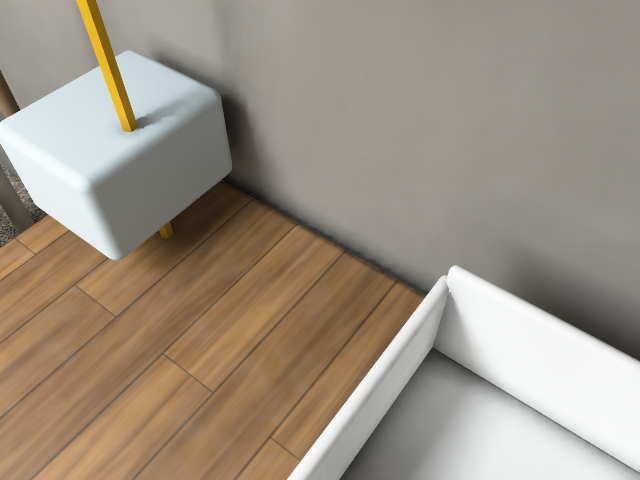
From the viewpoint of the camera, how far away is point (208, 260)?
1084mm

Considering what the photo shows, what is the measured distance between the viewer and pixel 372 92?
83.5cm

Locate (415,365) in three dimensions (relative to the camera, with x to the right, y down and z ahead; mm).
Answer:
(140, 184, 819)

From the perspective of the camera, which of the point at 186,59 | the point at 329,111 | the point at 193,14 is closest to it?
the point at 329,111

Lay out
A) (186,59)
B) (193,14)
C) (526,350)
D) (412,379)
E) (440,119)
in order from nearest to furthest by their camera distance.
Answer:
(526,350) → (440,119) → (412,379) → (193,14) → (186,59)

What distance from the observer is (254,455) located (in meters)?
0.84

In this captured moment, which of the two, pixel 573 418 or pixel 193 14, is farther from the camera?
pixel 193 14

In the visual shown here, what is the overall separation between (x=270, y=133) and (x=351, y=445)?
1.959ft

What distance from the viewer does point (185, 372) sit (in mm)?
931

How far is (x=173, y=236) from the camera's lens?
3.688 feet

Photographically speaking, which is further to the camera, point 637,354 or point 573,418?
point 637,354

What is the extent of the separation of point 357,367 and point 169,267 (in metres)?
0.41

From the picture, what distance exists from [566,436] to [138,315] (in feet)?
2.36

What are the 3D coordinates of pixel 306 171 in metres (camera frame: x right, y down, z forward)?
(-0.026, -0.130, 1.064)

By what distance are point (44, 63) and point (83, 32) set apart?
30.9 centimetres

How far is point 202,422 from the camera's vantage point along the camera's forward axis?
87.6cm

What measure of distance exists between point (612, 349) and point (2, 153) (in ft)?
7.79

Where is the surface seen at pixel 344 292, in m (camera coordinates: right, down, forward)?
(0.045, 0.097, 1.033)

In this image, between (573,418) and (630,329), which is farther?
(630,329)

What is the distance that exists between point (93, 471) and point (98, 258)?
0.41m

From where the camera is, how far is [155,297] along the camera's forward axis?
1.03 metres

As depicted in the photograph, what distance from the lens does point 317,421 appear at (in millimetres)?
876

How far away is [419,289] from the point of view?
42.47 inches
